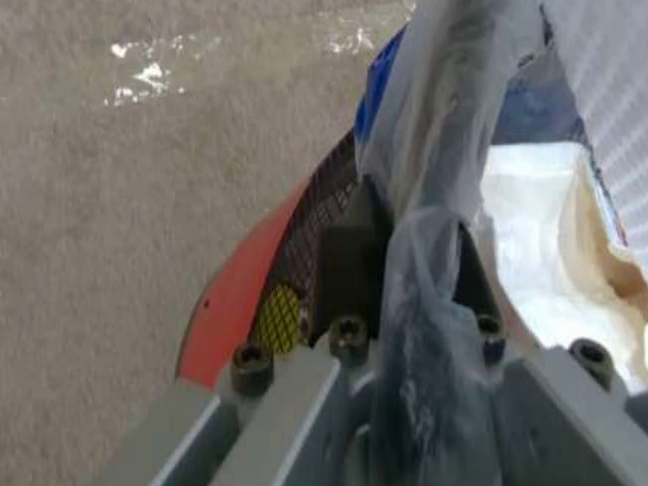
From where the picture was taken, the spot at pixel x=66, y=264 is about 14.3 inches away.
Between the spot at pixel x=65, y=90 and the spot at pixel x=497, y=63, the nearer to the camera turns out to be the spot at pixel x=497, y=63.
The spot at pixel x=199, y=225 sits 16.3 inches from the camera.
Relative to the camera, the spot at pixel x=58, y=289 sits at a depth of 14.1 inches.
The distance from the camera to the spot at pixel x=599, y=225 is 7.0 inches.
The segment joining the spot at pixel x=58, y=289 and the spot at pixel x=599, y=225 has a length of 13.7 inches.
